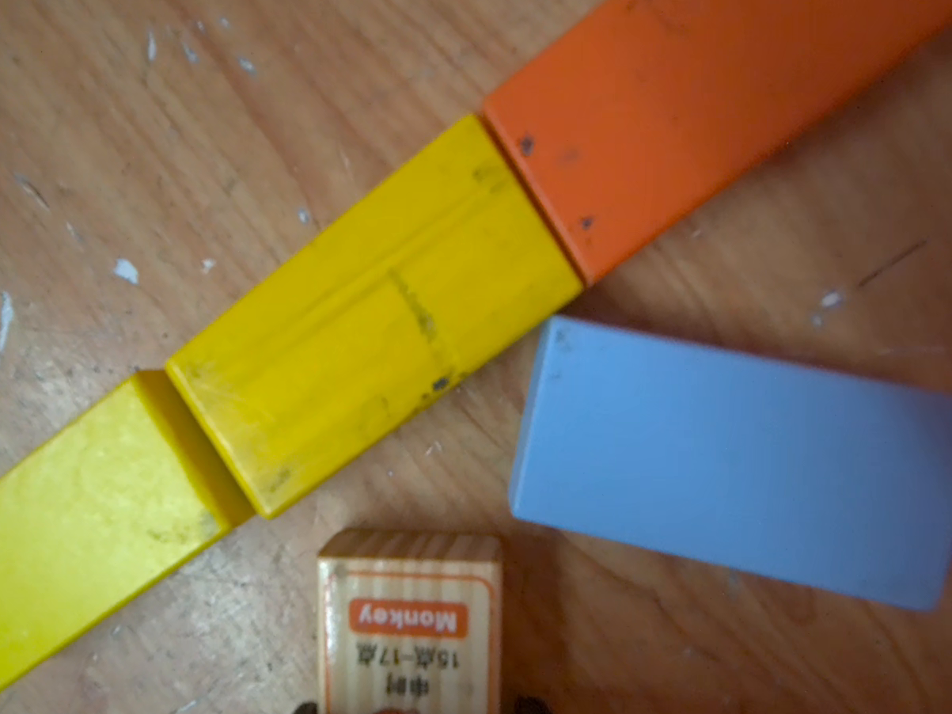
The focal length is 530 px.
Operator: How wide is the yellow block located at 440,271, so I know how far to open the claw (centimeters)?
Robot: 2.9 cm
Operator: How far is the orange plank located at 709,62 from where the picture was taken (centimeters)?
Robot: 7.1 cm
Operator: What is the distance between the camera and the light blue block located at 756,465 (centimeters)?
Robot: 7.6 cm
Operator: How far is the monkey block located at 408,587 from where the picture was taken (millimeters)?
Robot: 81 mm
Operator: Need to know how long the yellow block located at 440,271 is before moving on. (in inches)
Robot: 2.3 in
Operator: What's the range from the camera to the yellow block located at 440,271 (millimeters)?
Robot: 79 mm
